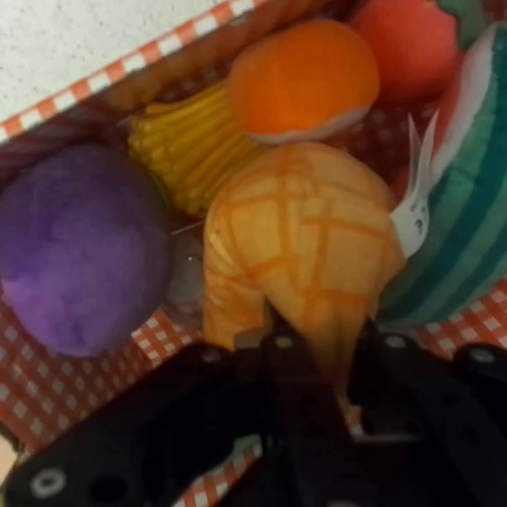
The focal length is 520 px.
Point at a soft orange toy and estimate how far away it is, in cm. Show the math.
Position in the image: (304, 74)
Edges: (234, 113), (373, 56)
Size in pixels = √((373 - 234)² + (113 - 56)²) = 150 px
True size ≈ 4.8 cm
Distance = focal length · true size / size in pixels = 520 · 4.8 / 150 = 16.6 cm
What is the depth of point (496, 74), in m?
0.154
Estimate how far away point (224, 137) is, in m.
0.194
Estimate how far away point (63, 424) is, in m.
0.215
